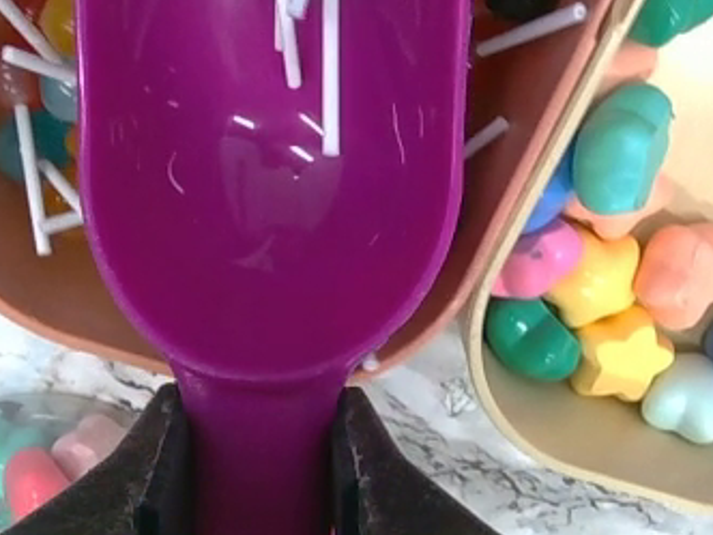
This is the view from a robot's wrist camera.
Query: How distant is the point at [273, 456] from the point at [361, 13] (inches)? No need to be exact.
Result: 3 in
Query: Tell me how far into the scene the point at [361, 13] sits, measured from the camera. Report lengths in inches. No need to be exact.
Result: 6 in
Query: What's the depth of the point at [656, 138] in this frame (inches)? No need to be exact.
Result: 6 in
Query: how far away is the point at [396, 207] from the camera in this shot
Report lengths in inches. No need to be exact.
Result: 6 in
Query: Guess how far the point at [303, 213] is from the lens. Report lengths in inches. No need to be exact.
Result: 6 in
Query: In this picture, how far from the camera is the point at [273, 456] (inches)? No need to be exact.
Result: 5 in
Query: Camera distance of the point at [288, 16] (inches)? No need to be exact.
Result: 5 in
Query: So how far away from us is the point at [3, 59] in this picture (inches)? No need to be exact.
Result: 6 in
